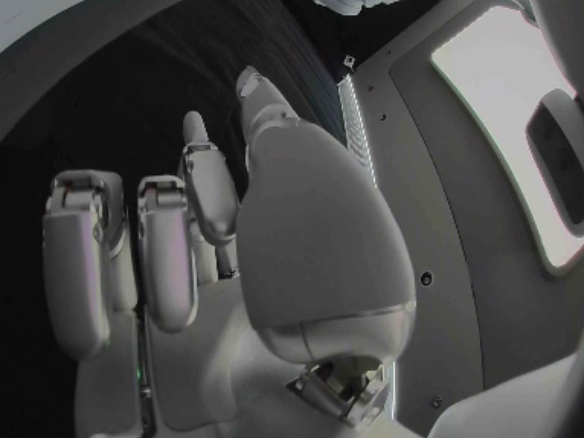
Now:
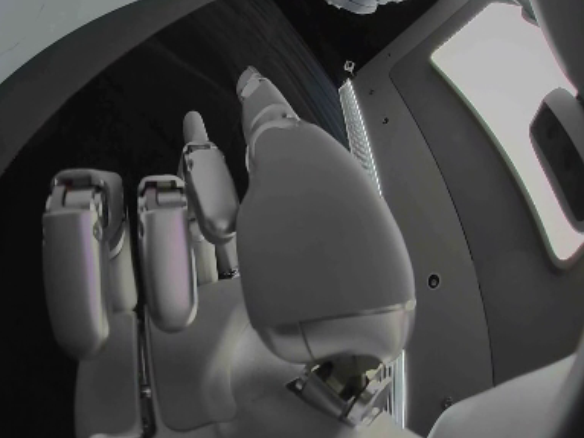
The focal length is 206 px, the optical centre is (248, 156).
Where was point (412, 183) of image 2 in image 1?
[408, 181]
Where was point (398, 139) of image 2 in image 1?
[396, 137]
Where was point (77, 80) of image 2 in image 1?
[73, 57]
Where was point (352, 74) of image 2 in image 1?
[352, 69]
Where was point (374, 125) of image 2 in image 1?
[372, 122]
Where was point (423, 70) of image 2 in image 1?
[423, 69]
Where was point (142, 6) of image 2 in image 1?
out of view
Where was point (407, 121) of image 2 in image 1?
[405, 119]
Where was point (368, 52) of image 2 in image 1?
[367, 49]
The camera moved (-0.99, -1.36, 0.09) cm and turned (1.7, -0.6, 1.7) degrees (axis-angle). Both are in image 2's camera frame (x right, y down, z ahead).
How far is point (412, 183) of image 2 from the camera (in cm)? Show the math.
Same point in image 1: (408, 181)
Lens distortion: too large to triangulate
Depth by eye: about 145.9 cm
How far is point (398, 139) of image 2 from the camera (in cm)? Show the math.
Same point in image 1: (396, 137)
Lens distortion: too large to triangulate
Depth by eye: about 178.9 cm
